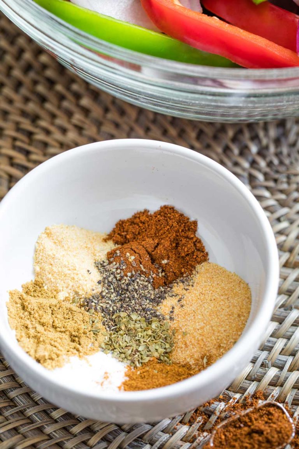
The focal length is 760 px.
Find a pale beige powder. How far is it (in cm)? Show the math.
Position in the image: (208, 315)
Opposite edges: (185, 363), (228, 271)
Apparent size = √((228 - 185)² + (363 - 271)²) = 102 px
Physical size ≈ 3.8 cm
Distance = focal length · physical size / apparent size = 760 · 3.8 / 102 = 28.3 cm
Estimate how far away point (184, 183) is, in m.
0.31
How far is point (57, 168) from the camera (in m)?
0.30
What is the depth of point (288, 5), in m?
0.32
